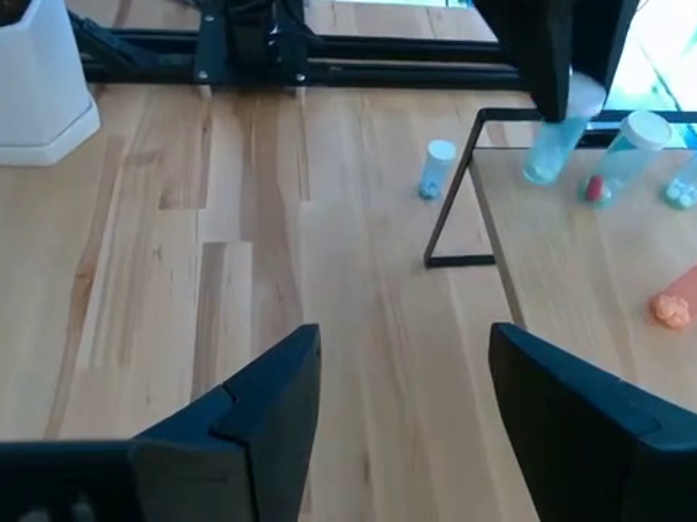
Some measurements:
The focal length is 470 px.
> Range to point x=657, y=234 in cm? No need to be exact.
30
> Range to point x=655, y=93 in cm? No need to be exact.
209
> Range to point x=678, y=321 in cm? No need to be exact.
26
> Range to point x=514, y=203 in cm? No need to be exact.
30
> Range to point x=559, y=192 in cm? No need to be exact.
31
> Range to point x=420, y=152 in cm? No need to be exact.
52
